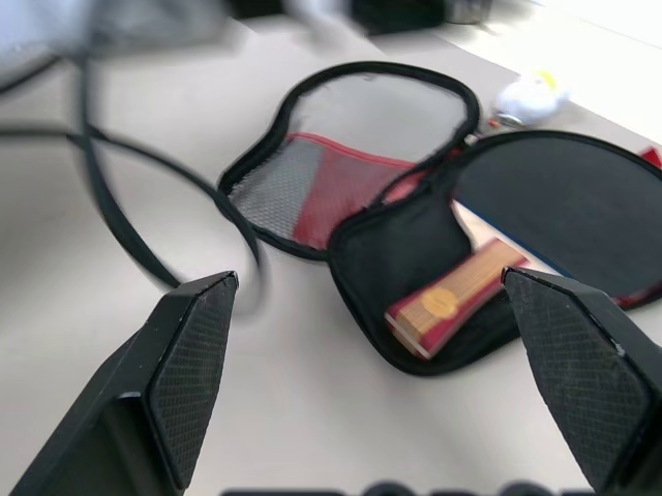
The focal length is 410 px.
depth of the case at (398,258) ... 26.8 centimeters.
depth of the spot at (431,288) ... 22.6 centimeters.
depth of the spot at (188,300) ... 7.9 centimeters.
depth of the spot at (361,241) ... 27.7 centimeters.
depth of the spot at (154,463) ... 6.6 centimeters.
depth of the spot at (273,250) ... 27.9 centimeters.
